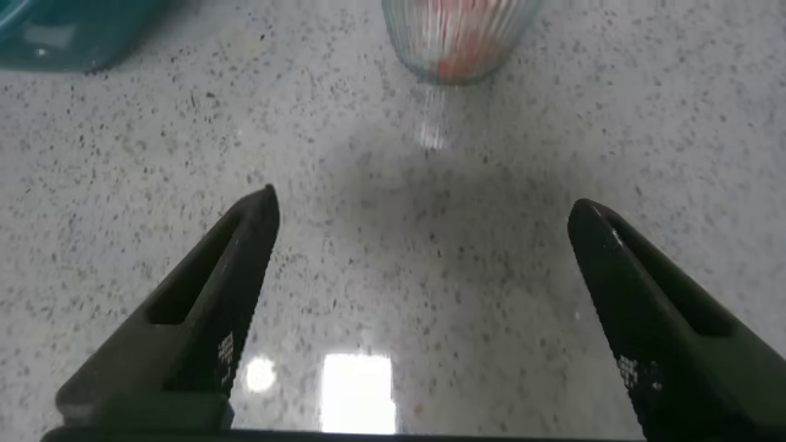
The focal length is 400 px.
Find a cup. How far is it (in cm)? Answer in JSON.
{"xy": [461, 36], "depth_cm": 17.3}
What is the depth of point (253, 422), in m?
0.213
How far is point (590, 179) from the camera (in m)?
0.210
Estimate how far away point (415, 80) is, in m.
0.220
